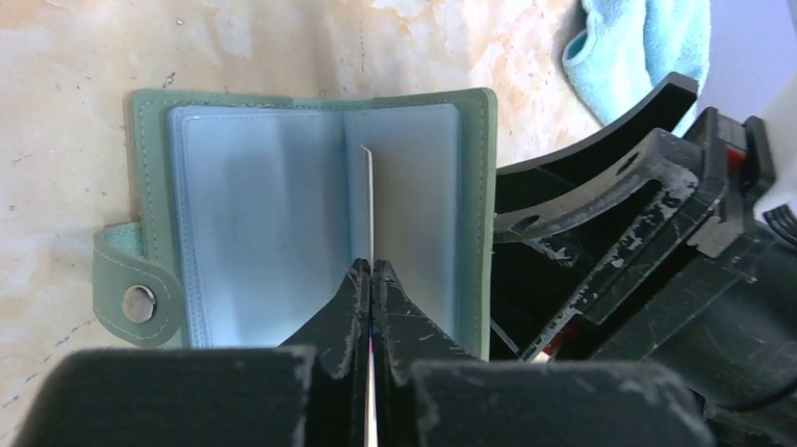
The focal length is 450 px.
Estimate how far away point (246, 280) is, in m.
0.166
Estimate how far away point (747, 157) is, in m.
0.116
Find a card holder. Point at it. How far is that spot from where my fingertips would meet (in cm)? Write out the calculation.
Where the fingertips would meet: at (372, 271), depth ≈ 14.9 cm
Card holder: at (268, 202), depth ≈ 16.8 cm
Forward = object depth - fingertip depth = 16.8 - 14.9 = 1.9 cm
Right of the fingertips ≈ -3.9 cm
Down from the fingertips ≈ -2.3 cm
Straight-line distance = √(forward² + right² + down²) = √(1.9² + (-3.9)² + (-2.3)²) = 4.9 cm
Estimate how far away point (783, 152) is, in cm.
11.2
